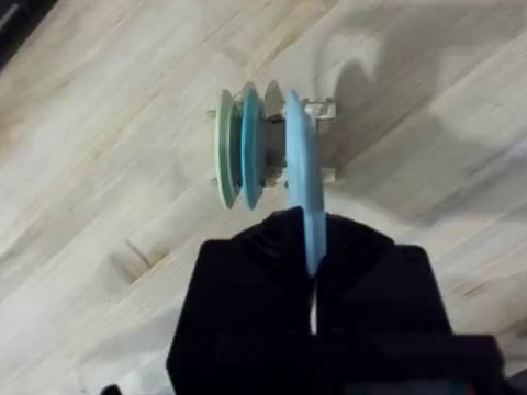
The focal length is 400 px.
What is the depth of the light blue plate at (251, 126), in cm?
35.7
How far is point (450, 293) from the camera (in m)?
0.454
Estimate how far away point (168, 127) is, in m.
0.462
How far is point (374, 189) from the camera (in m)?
0.441
